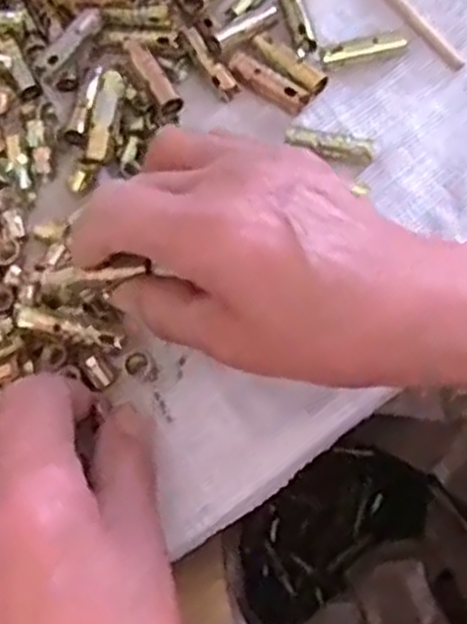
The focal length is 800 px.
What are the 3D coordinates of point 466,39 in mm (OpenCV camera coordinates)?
(110, -128, 362)

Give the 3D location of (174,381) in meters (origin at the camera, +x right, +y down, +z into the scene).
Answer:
(-0.023, 0.026, 0.318)

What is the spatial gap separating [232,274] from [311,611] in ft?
1.078

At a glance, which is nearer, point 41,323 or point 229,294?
point 229,294

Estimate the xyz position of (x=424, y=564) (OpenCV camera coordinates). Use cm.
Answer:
(13.1, 17.1, 56.3)

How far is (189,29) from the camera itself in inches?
14.28

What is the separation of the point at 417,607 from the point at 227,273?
1.238 feet

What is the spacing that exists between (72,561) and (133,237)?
9.8cm

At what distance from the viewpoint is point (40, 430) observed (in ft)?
0.846

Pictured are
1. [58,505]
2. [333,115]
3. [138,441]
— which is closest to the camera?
[58,505]

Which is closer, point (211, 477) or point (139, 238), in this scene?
point (139, 238)

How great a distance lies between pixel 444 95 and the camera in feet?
1.175

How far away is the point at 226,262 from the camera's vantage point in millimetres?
253

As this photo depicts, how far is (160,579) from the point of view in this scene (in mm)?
262

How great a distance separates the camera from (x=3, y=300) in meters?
0.322

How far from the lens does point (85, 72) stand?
36.1 centimetres

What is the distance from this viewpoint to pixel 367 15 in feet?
1.229

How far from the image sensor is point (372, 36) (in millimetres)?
368

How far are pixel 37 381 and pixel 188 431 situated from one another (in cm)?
6.3

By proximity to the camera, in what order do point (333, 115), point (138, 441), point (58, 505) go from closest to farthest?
point (58, 505), point (138, 441), point (333, 115)

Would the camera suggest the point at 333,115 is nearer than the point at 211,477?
No

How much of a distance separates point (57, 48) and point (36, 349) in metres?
0.132

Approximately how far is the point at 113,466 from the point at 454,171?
189mm
